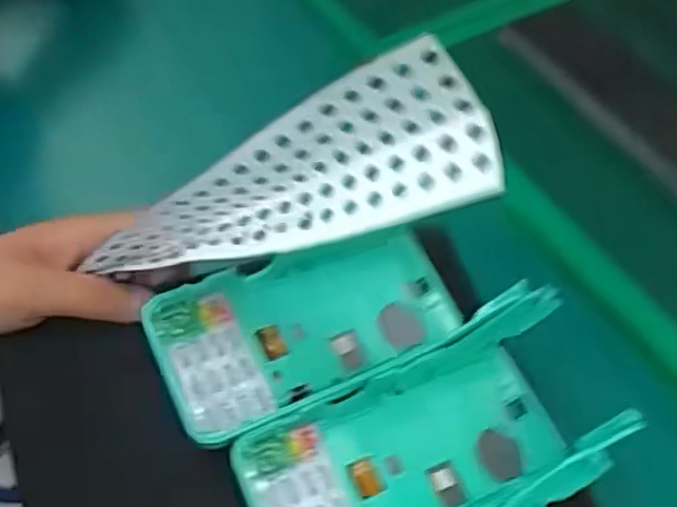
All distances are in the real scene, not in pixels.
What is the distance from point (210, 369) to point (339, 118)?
13.2 centimetres

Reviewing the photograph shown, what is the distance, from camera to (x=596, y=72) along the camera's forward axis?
0.531 m

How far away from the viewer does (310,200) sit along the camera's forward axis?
0.298 metres

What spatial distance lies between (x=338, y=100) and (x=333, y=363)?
0.139m

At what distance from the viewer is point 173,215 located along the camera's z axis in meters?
0.319

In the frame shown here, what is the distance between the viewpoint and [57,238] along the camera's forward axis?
0.330m

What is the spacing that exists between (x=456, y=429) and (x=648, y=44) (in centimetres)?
37.0

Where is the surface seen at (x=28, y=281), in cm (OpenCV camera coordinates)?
(-14.0, 1.3, 32.1)

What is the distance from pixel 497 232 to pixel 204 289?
18.2 centimetres

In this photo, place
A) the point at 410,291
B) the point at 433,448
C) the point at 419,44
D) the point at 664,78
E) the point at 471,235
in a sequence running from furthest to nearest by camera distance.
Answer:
the point at 664,78 > the point at 471,235 > the point at 410,291 > the point at 433,448 > the point at 419,44

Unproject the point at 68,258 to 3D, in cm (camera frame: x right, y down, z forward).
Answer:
(-12.4, 0.2, 32.7)

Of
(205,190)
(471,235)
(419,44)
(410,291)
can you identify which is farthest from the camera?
(471,235)

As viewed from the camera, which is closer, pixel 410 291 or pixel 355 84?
pixel 355 84

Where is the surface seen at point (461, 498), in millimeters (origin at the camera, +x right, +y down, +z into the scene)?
(57, 113, 324)

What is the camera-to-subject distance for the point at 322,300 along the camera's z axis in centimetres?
36.0

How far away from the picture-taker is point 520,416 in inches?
14.15

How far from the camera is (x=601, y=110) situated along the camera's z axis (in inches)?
20.68

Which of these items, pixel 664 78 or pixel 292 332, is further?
pixel 664 78

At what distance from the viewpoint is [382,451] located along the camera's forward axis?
32.7 centimetres

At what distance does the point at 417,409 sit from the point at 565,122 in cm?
29.1

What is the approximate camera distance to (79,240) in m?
0.331

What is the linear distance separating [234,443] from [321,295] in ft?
0.299

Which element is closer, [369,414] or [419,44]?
[419,44]
